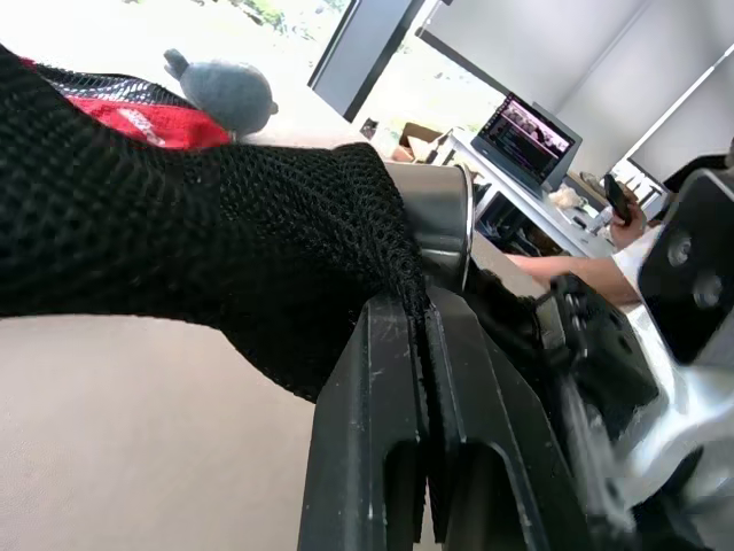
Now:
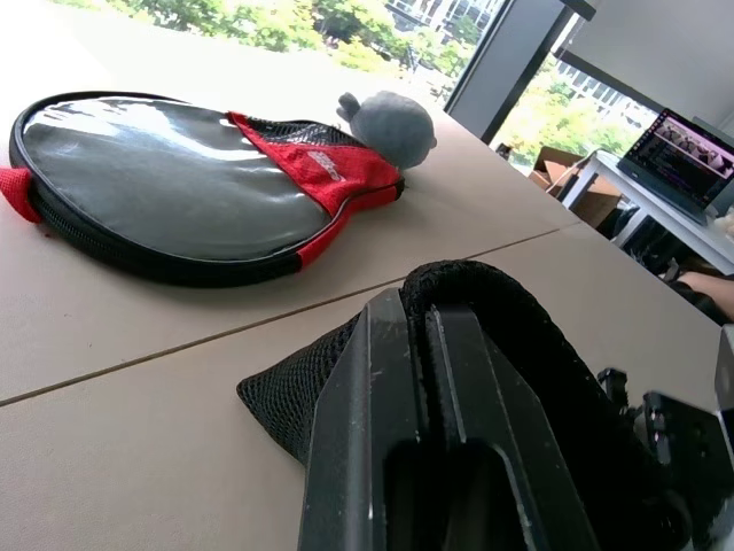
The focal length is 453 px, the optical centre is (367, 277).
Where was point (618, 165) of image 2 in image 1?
[472, 143]
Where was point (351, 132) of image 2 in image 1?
[181, 92]
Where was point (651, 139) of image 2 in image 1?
[499, 120]
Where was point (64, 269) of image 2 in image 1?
out of view
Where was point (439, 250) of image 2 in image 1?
hidden
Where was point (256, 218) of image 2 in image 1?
hidden
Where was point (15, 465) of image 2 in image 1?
out of view
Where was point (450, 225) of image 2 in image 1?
hidden
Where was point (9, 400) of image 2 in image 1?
out of view
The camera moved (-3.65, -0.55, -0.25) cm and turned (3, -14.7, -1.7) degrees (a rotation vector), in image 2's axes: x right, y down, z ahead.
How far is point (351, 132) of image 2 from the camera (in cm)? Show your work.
In image 1: (181, 92)
Lens distortion: small
Corrected for the turn = (181, 92) rotated by (-3, 14.7, 1.7) degrees = (313, 127)
Shift in x = 313 - 351 = -38 px
Pixels from centre = 313 - 367 = -54 px
Depth = (focal length * move right - pixels from centre * move ahead) / shift = (453 * (-3.65) - (-54) * (-0.25)) / (-38) = (-1653.45 - 13.5) / (-38) = -1666.95 / (-38) = 43.9 cm
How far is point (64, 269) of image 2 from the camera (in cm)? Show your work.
In image 1: out of view, so can't triangulate
Depth: about 19.8 cm
